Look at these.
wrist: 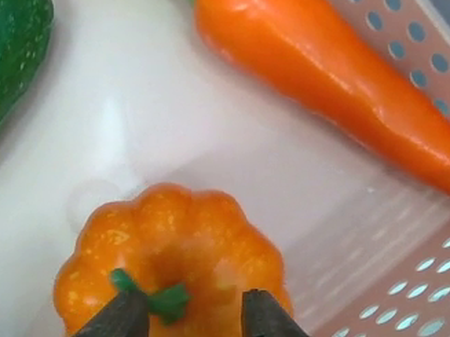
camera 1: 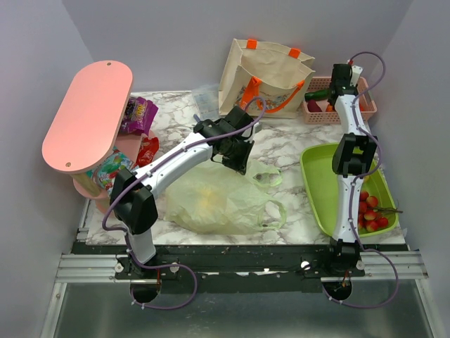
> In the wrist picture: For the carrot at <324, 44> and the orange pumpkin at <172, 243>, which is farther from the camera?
the carrot
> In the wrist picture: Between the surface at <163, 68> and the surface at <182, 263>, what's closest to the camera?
the surface at <182, 263>
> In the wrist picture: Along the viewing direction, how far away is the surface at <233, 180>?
roughly 9.0 inches
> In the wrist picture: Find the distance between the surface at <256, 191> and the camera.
roughly 9.0 inches
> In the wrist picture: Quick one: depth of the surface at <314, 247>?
roughly 9.0 inches
